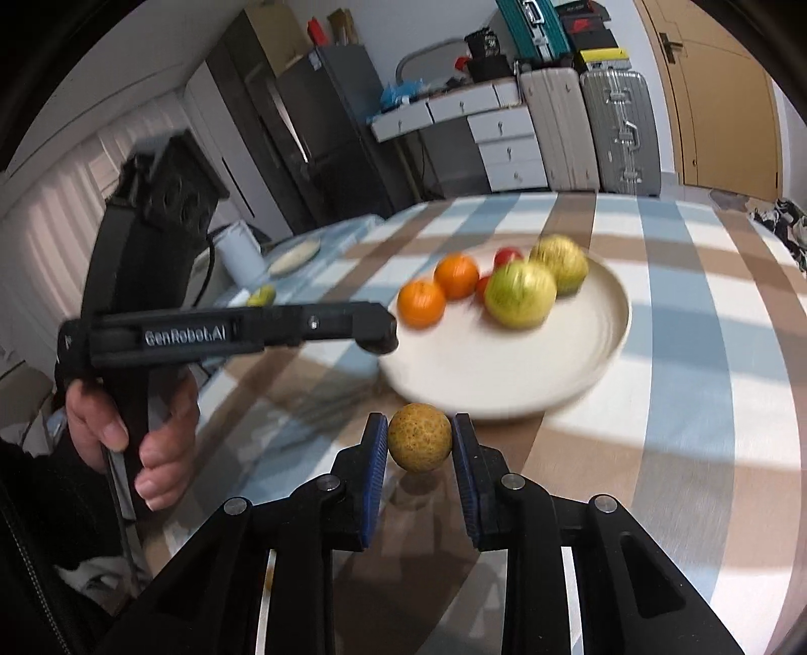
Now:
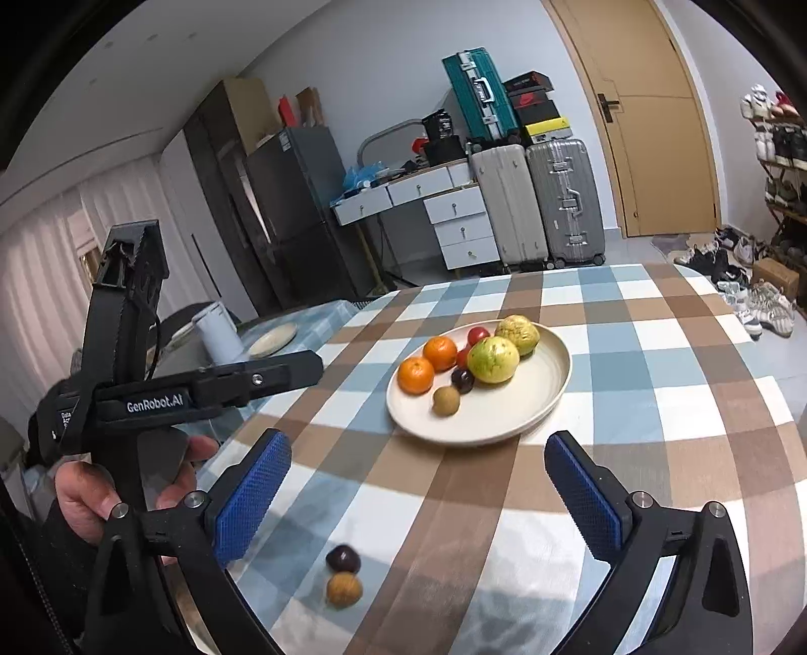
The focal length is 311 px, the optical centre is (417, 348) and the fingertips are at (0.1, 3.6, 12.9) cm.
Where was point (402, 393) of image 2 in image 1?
[402, 325]
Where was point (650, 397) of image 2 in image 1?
[724, 385]
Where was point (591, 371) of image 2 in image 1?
[652, 330]
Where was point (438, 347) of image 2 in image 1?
[454, 268]
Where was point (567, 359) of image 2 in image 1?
[624, 309]
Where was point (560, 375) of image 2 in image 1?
[612, 329]
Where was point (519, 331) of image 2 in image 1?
[562, 260]
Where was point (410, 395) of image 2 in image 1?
[411, 329]
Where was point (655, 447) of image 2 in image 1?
[723, 465]
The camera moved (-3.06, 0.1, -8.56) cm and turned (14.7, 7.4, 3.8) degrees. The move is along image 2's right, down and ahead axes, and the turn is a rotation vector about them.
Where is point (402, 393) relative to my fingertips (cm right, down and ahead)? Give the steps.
Match in image 1: (402, 325)
Lens distortion: small
Corrected for the turn = (402, 325) rotated by (-14.7, -7.4, -3.8) degrees = (362, 408)
Disparity in x = 362 − 402 = -40 px
Pixels from centre = 362 − 417 = -55 px
Depth = (focal length × move right − pixels from centre × move ahead) / disparity = (311 × (-3.06) − (-55) × (-8.56)) / (-40) = (-951.66 − 470.8) / (-40) = -1422.46 / (-40) = 35.6 cm
Right of the camera = (x − centre x) × depth / focal length = (402 − 417) × 35.6 / 311 = -1.7 cm
Down from the camera = (y − centre y) × depth / focal length = (393 − 348) × 35.6 / 311 = 5.2 cm
From the fingertips = (right, down, depth) − fingertips = (-1.7, 5.2, 35.6) − (0.1, 3.6, 12.9) = (-1.8, 1.6, 22.7) cm
Between the fingers? no
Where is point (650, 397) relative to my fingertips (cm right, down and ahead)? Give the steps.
Match in image 1: (724, 385)
Lens distortion: too large to triangulate
Estimated depth ≈ 22.8 cm
Right of the camera ≈ 21.8 cm
Down from the camera ≈ 4.6 cm
From the fingertips = (right, down, depth) − fingertips = (21.8, 4.6, 22.8) − (0.1, 3.6, 12.9) = (21.7, 1.0, 9.9) cm
Between the fingers? no
